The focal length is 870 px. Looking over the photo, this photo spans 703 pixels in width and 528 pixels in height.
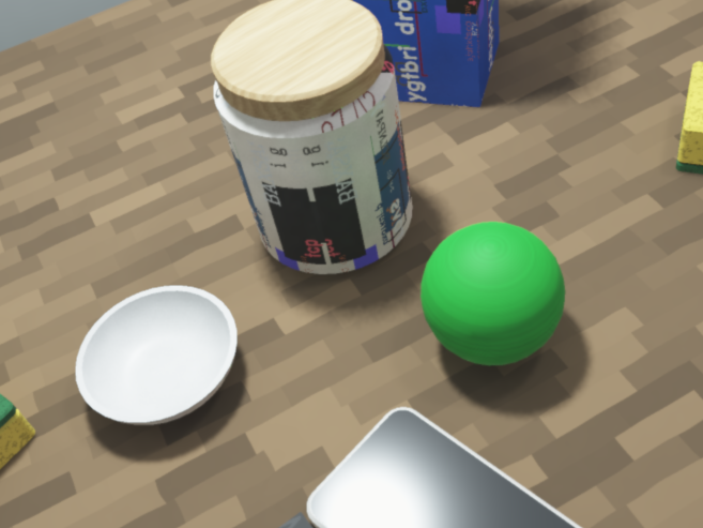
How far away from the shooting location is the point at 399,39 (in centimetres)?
51.8

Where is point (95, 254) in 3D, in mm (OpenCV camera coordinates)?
(-147, -6, 507)

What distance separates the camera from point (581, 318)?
43.0 cm

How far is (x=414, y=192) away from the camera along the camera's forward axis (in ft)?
1.649

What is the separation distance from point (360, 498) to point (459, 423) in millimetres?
59

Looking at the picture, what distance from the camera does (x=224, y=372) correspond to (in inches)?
16.24

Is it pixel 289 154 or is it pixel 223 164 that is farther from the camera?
pixel 223 164

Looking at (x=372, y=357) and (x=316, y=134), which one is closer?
(x=316, y=134)

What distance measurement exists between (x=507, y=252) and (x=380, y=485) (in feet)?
0.379

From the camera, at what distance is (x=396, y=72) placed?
0.538 meters

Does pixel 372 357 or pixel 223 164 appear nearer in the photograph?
pixel 372 357

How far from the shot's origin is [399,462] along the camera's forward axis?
1.265 ft

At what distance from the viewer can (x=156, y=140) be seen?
56.5 cm

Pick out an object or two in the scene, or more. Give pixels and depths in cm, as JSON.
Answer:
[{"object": "bowl", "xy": [156, 356], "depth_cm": 44.9}, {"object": "jar", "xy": [315, 131], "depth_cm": 39.1}, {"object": "ball", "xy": [492, 293], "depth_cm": 37.3}]

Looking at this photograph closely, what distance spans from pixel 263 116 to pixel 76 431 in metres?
0.180

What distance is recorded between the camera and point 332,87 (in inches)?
14.99

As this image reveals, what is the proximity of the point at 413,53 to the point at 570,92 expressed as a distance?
102mm

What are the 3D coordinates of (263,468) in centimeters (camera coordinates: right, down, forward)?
(-4.0, 9.4, 40.3)
